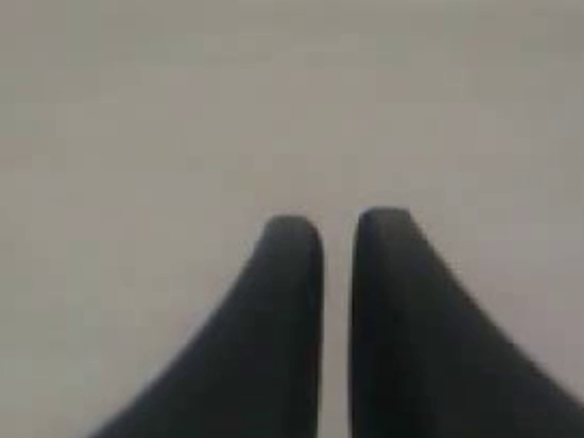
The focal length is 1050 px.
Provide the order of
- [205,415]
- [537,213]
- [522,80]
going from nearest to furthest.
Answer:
[205,415] < [537,213] < [522,80]

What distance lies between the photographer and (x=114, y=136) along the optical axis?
428mm

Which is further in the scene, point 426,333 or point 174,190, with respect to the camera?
point 174,190

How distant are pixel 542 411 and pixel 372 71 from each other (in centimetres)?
39.2

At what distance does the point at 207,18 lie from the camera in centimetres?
49.6

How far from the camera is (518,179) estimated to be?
0.41 metres

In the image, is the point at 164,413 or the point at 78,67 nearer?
the point at 164,413

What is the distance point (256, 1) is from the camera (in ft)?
1.67

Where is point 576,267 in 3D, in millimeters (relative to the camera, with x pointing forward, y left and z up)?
(372, -99, -17)

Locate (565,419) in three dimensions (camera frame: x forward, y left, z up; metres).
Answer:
(0.078, -0.020, -0.014)

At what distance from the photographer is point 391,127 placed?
432 millimetres

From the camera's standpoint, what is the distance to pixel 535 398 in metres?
0.08

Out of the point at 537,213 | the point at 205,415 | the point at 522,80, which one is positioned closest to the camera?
the point at 205,415

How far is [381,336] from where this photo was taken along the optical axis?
0.310ft

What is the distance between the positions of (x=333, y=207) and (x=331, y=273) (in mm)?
35

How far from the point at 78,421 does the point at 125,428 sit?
261 millimetres

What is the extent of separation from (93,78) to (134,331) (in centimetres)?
14.8

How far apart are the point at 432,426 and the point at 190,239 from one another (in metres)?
0.31

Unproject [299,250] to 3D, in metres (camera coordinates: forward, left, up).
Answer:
(0.109, -0.001, -0.003)

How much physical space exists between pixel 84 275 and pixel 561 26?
0.26m

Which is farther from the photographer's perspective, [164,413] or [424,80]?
[424,80]

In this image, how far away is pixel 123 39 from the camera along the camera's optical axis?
48.2cm

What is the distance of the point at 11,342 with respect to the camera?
350 millimetres
